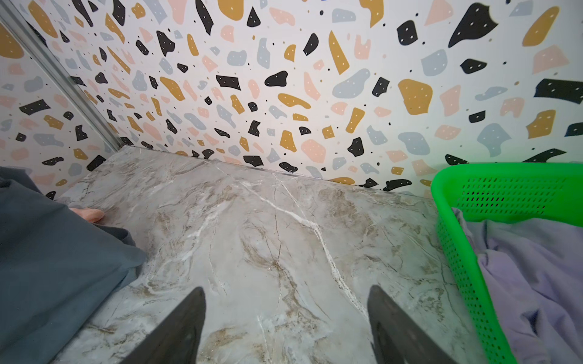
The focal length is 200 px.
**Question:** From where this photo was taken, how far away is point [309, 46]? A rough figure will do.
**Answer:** Estimated at 0.32 m.

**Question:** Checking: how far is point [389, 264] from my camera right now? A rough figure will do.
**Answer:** Estimated at 0.33 m.

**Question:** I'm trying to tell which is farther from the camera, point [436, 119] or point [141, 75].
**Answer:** My answer is point [141, 75].

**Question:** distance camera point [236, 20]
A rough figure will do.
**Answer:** Approximately 0.33 m.

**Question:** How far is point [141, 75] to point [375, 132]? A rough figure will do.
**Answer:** Just about 0.54 m.

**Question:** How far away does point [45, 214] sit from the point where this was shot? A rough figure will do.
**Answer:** Roughly 0.28 m.

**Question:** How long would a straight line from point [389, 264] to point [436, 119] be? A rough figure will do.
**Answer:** ~0.23 m

